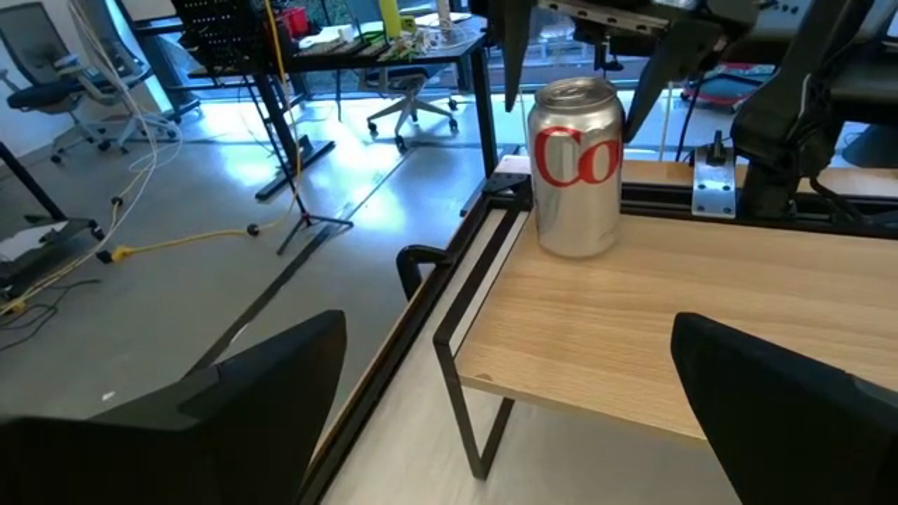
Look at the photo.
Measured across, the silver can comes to 6 cm.
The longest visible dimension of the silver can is 13 cm.
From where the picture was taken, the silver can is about 29 cm away.
